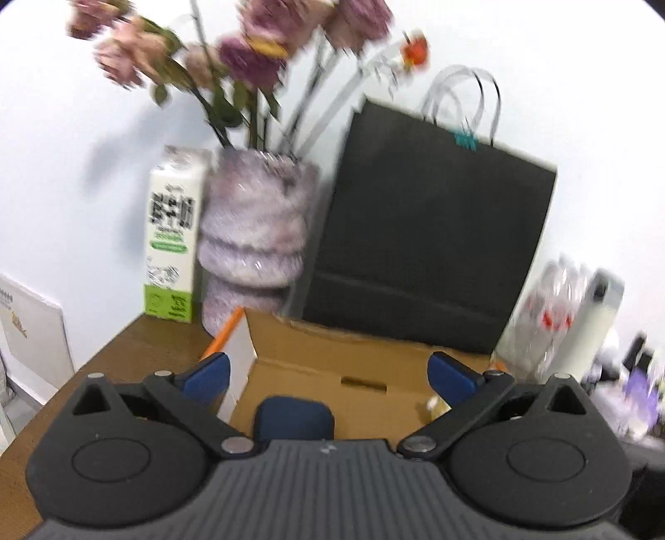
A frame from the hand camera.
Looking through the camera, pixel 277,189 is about 314 millimeters away.
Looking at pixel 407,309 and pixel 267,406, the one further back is pixel 407,309.
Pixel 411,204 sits 328 millimeters from the camera.
